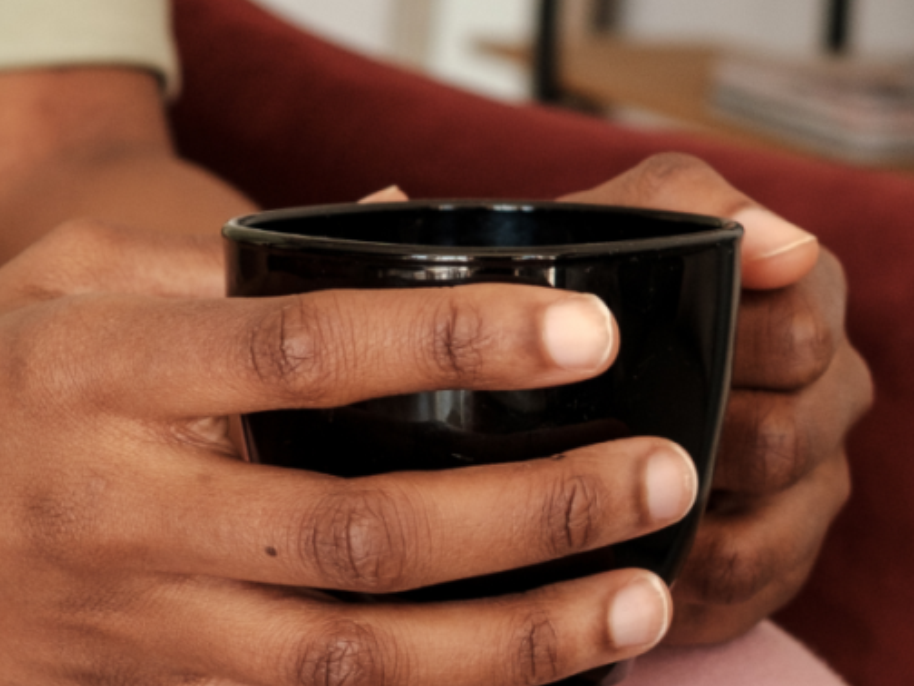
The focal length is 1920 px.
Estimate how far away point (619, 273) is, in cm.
33.1
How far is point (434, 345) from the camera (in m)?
0.328
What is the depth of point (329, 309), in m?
0.334
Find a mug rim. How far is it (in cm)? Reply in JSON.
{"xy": [465, 254], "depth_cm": 32.8}
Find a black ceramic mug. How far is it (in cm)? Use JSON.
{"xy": [515, 425], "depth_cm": 34.2}
